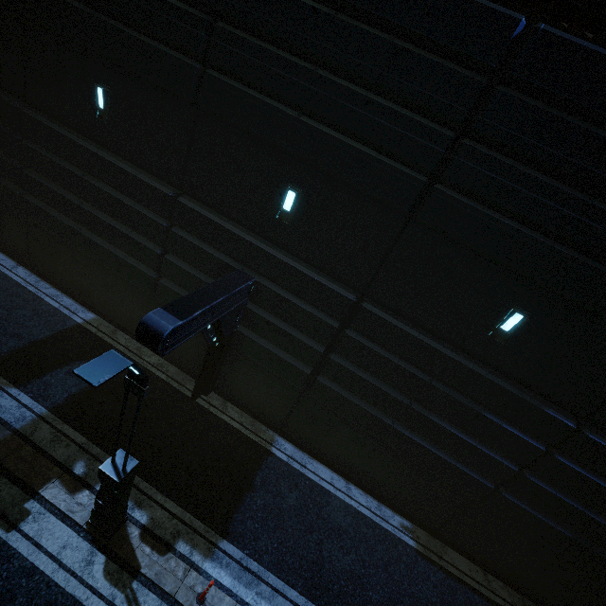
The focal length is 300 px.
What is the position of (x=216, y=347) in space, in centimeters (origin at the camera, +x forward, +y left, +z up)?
(940, 269, -140)

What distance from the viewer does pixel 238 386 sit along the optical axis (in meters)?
10.7

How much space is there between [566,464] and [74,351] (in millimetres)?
14551

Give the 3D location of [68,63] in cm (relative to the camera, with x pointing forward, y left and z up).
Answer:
(852, 659, 672)

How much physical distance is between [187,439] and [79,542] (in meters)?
3.14

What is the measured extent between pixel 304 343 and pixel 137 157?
727cm

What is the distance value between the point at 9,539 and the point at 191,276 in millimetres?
6936

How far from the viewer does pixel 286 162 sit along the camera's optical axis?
24.5ft

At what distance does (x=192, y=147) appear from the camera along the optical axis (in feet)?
26.7

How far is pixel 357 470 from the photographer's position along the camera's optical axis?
1020 cm

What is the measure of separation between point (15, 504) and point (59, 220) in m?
8.50

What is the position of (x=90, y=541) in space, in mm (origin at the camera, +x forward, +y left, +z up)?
(6562, 4604, -5158)

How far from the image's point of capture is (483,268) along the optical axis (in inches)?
270

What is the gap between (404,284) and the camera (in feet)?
24.8

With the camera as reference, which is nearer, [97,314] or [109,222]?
[109,222]

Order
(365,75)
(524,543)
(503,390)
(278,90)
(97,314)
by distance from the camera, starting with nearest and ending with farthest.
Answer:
(365,75) < (278,90) < (503,390) < (524,543) < (97,314)

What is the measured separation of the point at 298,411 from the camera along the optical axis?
33.3ft

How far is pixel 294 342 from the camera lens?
8992 mm

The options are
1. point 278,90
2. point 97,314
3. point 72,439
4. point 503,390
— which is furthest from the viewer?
point 97,314

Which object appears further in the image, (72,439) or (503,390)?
(72,439)

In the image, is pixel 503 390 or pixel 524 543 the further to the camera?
pixel 524 543

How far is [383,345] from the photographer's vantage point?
8.10 metres

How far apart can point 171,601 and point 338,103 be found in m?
11.1
